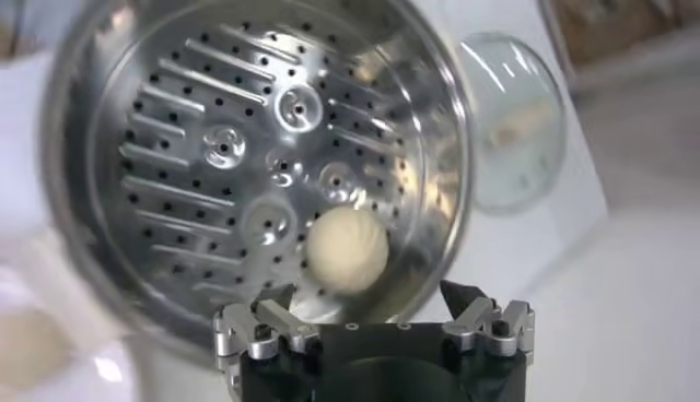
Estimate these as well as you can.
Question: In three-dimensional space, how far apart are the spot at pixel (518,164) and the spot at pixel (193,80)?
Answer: 51.5 cm.

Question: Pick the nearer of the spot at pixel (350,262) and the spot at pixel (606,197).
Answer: The spot at pixel (350,262).

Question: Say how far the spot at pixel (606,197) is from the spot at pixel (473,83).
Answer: 43.0 cm.

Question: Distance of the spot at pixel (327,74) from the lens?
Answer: 32.5 cm.

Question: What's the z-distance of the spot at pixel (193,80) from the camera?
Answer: 28.3 cm.

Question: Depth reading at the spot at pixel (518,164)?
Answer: 60.1 cm.

